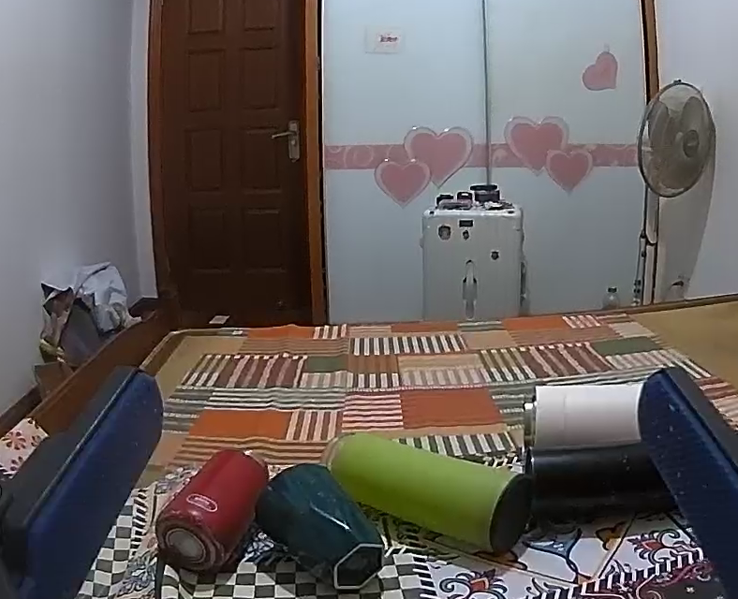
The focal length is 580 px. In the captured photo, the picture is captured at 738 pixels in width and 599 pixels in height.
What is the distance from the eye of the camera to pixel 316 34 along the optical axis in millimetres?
2123

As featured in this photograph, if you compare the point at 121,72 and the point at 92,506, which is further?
the point at 121,72

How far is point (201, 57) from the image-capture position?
2.681 meters

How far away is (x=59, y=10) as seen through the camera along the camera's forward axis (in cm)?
179.4

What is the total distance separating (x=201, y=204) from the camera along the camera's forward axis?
287.1cm

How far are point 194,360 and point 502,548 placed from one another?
3.540 feet

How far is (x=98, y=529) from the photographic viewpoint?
0.090 m

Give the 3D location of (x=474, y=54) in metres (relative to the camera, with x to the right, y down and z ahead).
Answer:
(0.431, -0.997, 2.181)

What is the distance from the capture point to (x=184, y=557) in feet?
1.248

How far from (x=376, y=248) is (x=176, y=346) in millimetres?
1132

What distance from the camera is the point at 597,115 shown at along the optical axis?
2.244 m

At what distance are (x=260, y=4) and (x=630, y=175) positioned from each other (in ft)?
6.556

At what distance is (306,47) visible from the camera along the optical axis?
6.968 ft

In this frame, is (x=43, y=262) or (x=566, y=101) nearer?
(x=43, y=262)

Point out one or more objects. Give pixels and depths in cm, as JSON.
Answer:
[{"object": "white cup", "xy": [589, 415], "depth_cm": 46.9}, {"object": "dark green faceted cup", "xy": [319, 527], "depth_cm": 37.1}, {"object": "lime green cup", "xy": [427, 489], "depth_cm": 42.0}, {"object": "red cup", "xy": [212, 510], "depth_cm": 38.9}, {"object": "patchwork cover", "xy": [402, 382], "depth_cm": 121.5}, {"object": "black cup", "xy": [598, 487], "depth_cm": 40.5}]

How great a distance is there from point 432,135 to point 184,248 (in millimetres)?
1453

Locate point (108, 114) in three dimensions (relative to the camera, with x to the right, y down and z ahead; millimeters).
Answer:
(-1246, -826, 2417)

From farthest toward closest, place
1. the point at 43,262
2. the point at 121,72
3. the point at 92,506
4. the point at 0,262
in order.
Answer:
1. the point at 121,72
2. the point at 43,262
3. the point at 0,262
4. the point at 92,506
